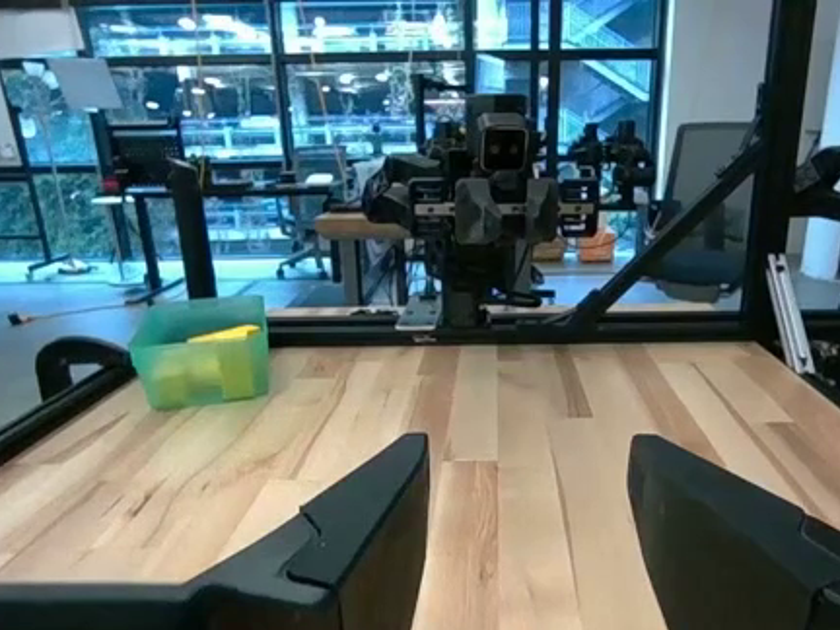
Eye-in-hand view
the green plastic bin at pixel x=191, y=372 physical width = 0.115 m
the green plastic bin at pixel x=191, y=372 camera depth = 0.561 m
